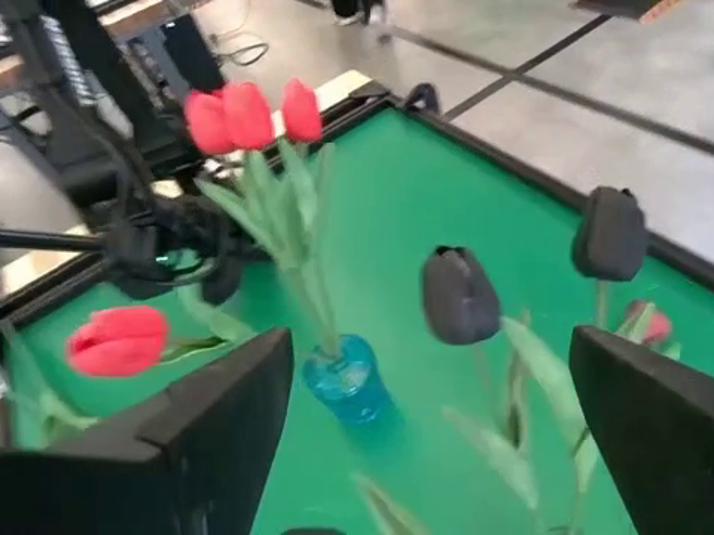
pixel (308,43) camera depth (feet)	10.2
pixel (113,345) camera depth (feet)	0.8
pixel (667,88) camera depth (feet)	6.3
pixel (470,125) camera depth (feet)	6.9
